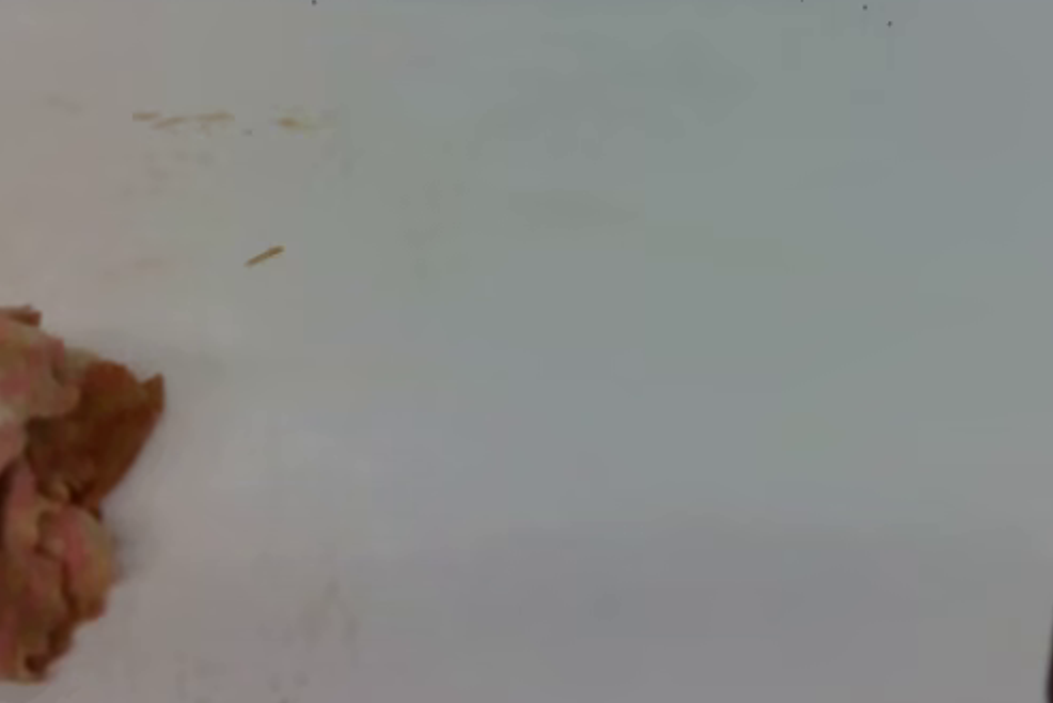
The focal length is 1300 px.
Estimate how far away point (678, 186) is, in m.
0.471
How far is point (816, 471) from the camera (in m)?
0.365
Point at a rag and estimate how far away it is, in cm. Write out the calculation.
Pixel: (37, 509)
Edge pixels: (64, 345), (64, 654)
Span in pixels = 654 - 345 = 309 px
Actual span ≈ 7.7 cm
Depth = focal length * actual span / span in pixels = 1300 * 7.7 / 309 = 32.4 cm
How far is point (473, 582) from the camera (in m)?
0.327
